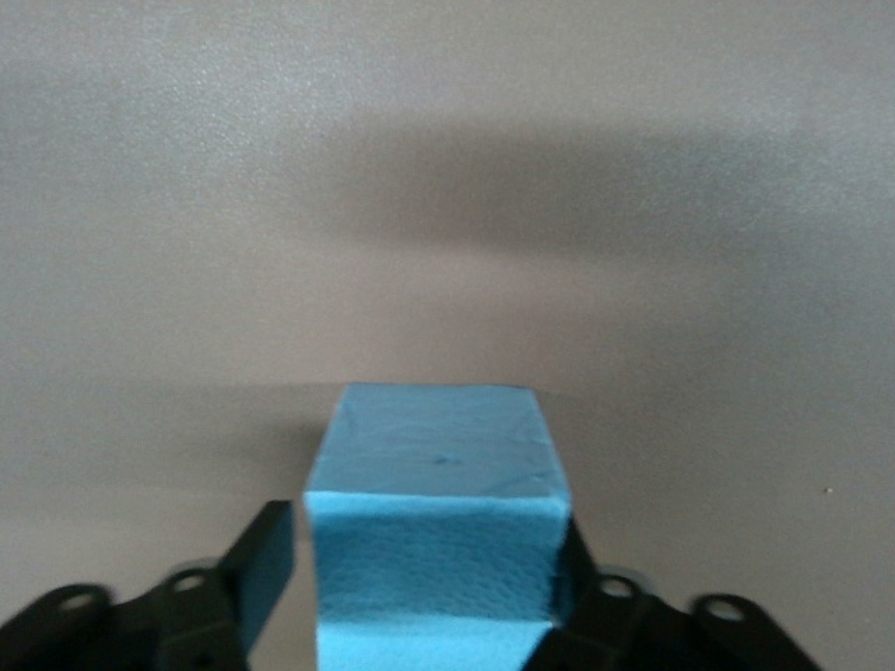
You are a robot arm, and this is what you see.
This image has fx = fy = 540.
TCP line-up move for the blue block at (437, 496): 1 centimetre right, then 3 centimetres up
